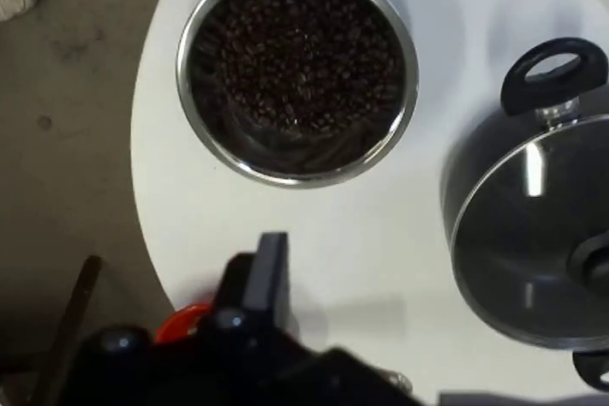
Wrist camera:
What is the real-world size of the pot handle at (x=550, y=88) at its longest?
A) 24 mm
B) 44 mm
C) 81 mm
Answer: C) 81 mm
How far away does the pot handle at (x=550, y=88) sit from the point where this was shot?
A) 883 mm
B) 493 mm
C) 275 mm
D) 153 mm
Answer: B) 493 mm
